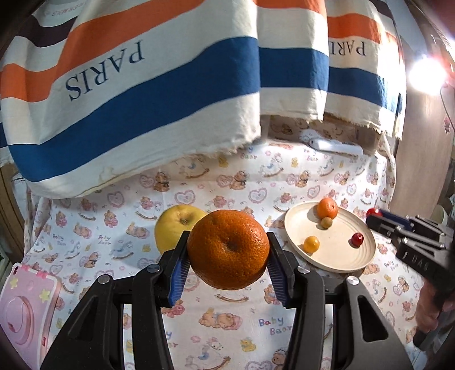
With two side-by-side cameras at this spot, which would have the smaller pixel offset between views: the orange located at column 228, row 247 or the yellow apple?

The yellow apple

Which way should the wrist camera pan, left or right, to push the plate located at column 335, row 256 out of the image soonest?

Left

